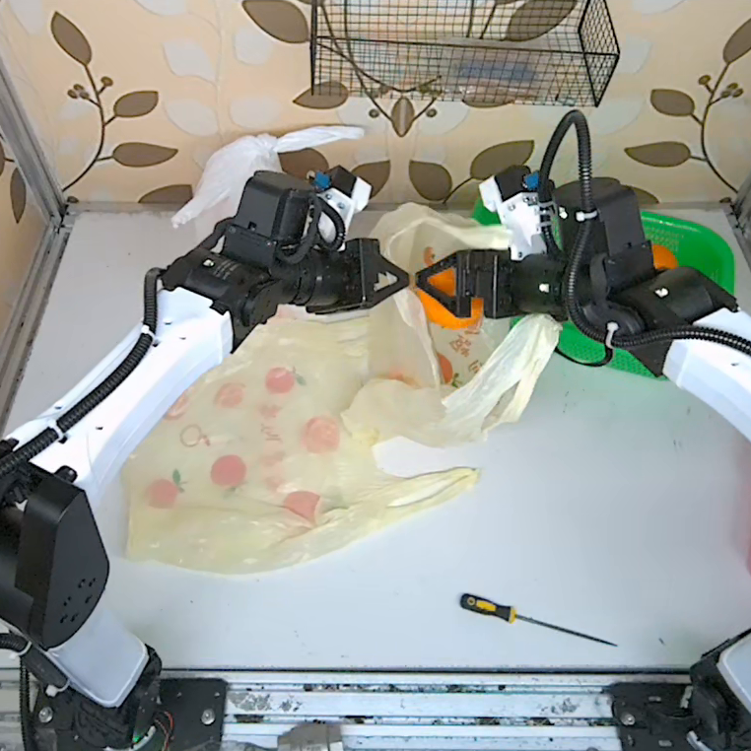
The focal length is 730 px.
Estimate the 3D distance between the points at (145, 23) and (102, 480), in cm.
72.8
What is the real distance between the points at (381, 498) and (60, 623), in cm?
48.8
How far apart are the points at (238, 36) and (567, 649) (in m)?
0.88
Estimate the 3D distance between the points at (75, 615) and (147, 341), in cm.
18.8
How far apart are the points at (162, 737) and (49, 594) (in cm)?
40.4
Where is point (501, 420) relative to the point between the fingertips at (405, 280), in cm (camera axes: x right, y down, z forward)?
9.1, 14.0, -6.8
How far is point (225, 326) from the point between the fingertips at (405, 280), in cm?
27.1
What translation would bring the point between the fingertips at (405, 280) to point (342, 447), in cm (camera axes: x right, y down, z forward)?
-7.2, 22.1, 16.5
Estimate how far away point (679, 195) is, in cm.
124.9
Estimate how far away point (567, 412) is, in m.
0.99
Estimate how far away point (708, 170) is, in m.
1.21
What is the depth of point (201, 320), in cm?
55.6
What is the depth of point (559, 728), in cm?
75.9
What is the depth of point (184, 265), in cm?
60.0
